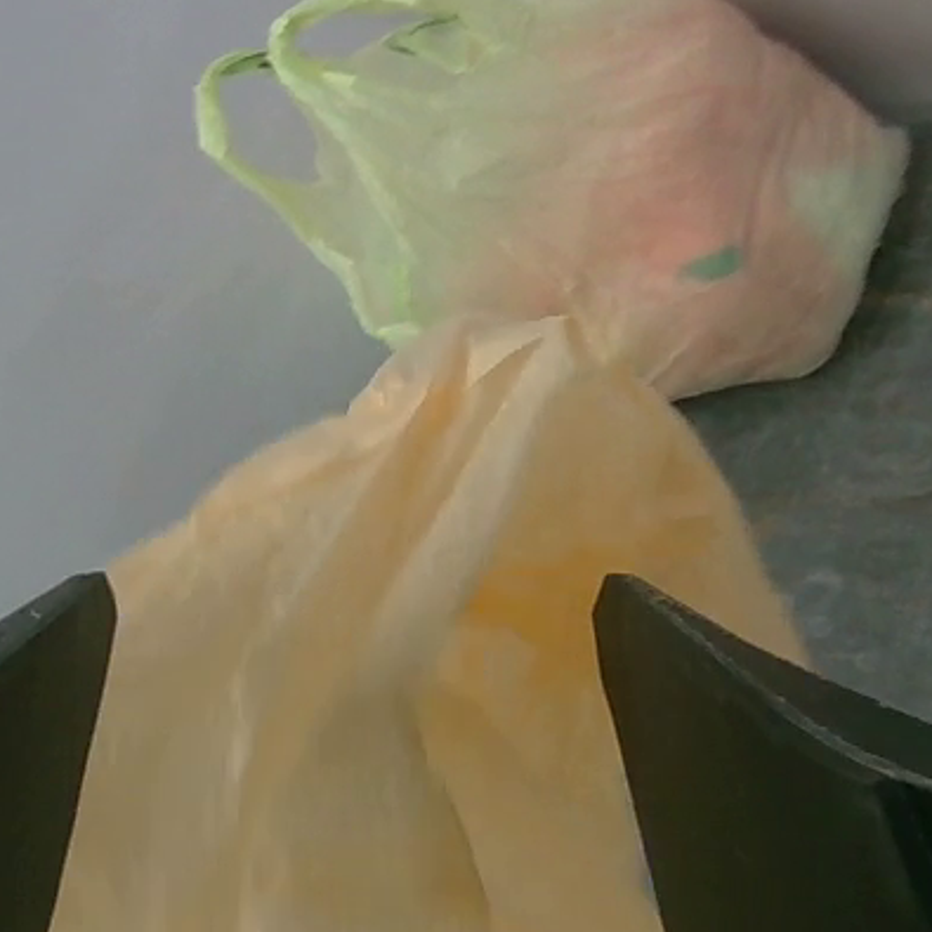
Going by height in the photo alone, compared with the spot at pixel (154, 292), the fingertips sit lower.
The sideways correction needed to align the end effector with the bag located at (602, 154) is 0.128 metres right.
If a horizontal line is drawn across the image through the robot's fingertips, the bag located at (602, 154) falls above it.
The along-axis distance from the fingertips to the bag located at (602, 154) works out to 0.352 metres.
